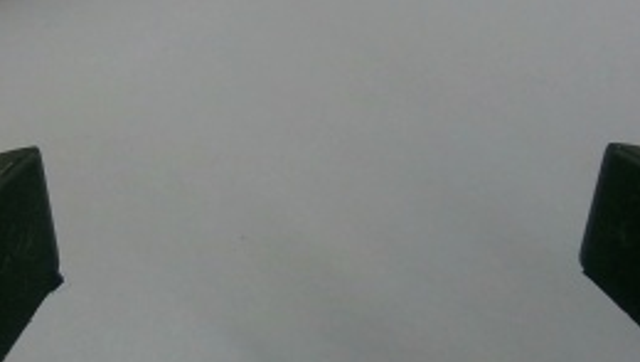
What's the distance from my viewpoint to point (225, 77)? 28.7 centimetres
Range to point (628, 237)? 8.6 centimetres
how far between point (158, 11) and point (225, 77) 7.9 centimetres
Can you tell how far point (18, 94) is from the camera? 27.7 centimetres
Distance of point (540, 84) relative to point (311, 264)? 15.8 centimetres
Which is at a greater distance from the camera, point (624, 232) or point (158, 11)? point (158, 11)
